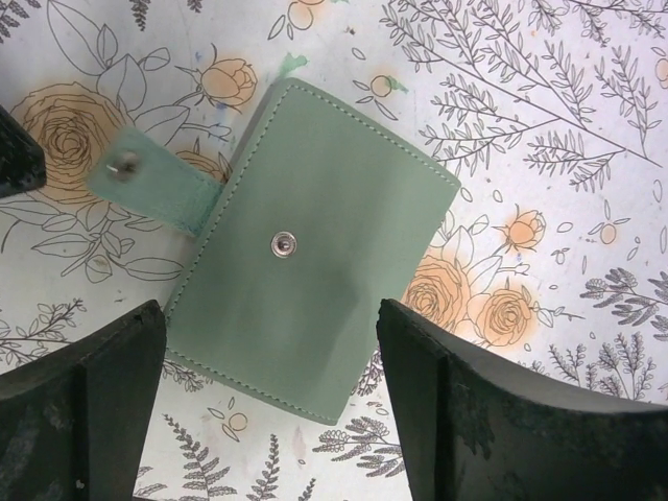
Q1. Under 3 inches from my fingertips to the sage-green cover located at column 332, row 183?
A1. Yes

Q2. How distant is the strap from the gripper fingertips (inches)?
A2. 2.1 inches

